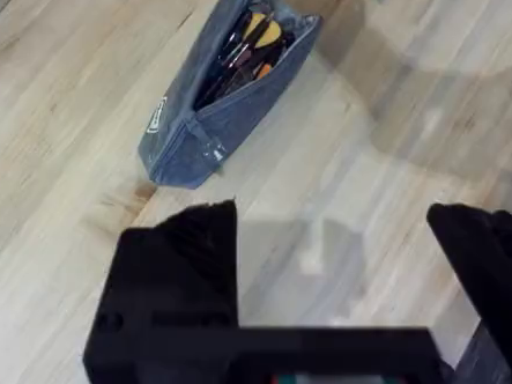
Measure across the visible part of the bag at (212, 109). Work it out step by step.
Actual span: about 23.3 cm
Endpoints: (167, 184), (280, 0)
Apparent span = sqrt((280 - 167)^2 + (184 - 0)^2) = 216 px
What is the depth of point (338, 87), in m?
0.479
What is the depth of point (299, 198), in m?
0.454
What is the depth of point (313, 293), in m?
0.437
